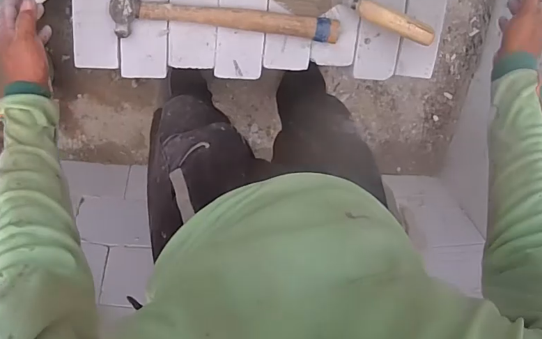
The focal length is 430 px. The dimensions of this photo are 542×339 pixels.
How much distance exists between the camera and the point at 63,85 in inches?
46.24

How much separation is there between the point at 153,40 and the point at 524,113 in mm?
533

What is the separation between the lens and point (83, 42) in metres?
0.59

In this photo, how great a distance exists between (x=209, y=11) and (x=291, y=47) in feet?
0.48

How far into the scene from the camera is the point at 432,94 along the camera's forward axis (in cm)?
139.0

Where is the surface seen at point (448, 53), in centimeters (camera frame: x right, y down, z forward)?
(60.4, -37.1, 131.8)

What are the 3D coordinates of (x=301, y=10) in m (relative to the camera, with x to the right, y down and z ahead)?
(0.049, -0.239, 0.619)

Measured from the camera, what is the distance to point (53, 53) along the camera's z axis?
111.1 centimetres

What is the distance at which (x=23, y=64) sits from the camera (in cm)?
39.5

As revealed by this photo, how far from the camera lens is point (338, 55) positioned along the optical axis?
0.67 meters

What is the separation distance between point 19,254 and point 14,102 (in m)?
0.17

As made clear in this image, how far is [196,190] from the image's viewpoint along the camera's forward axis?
1.800ft

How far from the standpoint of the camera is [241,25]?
0.59 m

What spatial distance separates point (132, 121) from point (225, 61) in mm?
710

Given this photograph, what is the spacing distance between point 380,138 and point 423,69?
0.76 meters

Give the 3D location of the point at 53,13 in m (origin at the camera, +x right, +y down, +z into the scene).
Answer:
(-0.630, -0.441, 1.072)

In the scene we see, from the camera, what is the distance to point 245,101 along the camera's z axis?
4.215 ft
